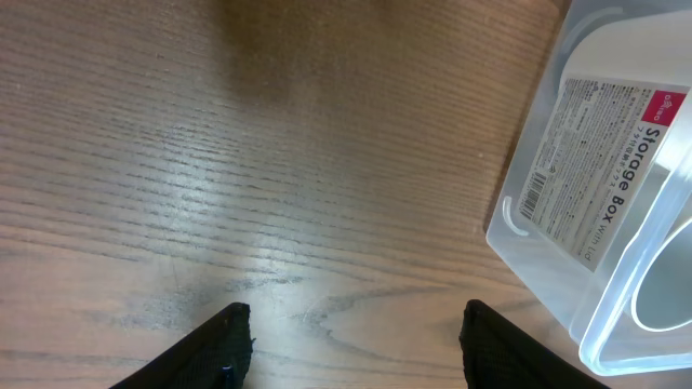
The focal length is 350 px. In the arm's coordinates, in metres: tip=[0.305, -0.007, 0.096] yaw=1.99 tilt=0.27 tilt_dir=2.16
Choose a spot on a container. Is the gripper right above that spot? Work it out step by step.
Container: pixel (589, 230)
Going straight down, the gripper lands at: (299, 181)
Offset right in the image ~ 0.107 m
Offset up in the image ~ 0.000 m
Image right, in the arm's axes = (cos(yaw), sin(yaw)) = (cos(1.99), sin(1.99)) = (-0.407, 0.913)
Image up, in the arm's axes = (-sin(yaw), cos(yaw)) = (-0.913, -0.407)
Move = offset right * image right + offset up * image up = 0.107 * (-0.407, 0.913) + 0.000 * (-0.913, -0.407) = (-0.044, 0.098) m
New position = tip + move = (0.305, -0.007) + (-0.044, 0.098) = (0.261, 0.091) m
Length of the move = sqrt((-0.044)**2 + 0.098**2) = 0.107 m
Lined up (within 0.02 m)? 0.107 >= 0.02, so no
